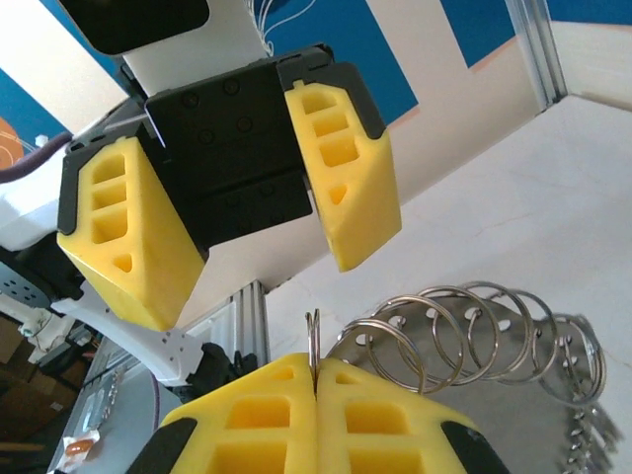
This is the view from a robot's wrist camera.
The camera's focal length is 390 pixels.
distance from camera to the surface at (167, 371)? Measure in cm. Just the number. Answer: 50.9
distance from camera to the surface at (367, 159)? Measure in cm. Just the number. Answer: 10.6
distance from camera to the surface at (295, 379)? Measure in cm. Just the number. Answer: 7.8
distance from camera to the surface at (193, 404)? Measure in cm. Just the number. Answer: 6.8
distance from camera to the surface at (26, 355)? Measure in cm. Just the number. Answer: 241.7
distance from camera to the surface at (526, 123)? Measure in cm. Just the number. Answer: 72.3
